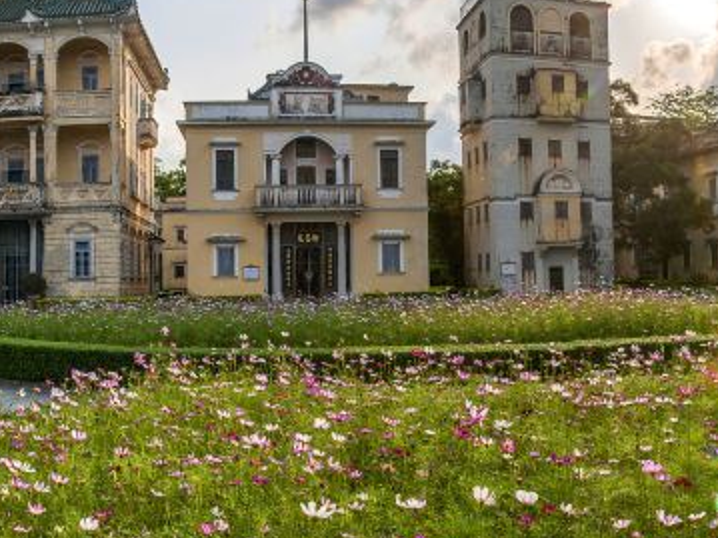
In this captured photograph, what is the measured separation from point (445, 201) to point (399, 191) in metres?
9.16

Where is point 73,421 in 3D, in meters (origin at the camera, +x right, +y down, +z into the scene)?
(-2.12, 1.14, 7.90)

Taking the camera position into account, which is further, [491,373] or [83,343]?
[83,343]

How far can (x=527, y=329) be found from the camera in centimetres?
1676

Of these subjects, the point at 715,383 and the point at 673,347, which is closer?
the point at 715,383

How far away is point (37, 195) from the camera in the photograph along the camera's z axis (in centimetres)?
4253

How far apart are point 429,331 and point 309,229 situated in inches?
1042

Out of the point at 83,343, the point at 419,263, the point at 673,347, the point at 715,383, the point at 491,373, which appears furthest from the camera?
the point at 419,263

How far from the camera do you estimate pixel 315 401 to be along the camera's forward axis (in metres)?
8.07

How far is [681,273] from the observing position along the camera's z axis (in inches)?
1995

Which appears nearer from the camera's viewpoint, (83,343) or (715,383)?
(715,383)

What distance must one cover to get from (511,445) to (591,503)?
114 cm

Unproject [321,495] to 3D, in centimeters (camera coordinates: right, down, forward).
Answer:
(-18, 115, 518)

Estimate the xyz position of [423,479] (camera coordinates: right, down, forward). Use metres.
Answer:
(0.37, 1.17, 5.60)

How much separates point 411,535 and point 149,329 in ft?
48.1

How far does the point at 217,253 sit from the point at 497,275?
1204cm

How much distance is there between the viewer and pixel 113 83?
1714 inches

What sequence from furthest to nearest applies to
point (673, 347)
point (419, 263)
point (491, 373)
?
1. point (419, 263)
2. point (673, 347)
3. point (491, 373)

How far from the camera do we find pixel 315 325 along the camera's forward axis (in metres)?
17.3

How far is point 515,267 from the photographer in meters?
43.2

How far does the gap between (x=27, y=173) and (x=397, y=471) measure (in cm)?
4236

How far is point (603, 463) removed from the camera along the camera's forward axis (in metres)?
5.66

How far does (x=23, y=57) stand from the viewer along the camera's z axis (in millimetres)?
45427
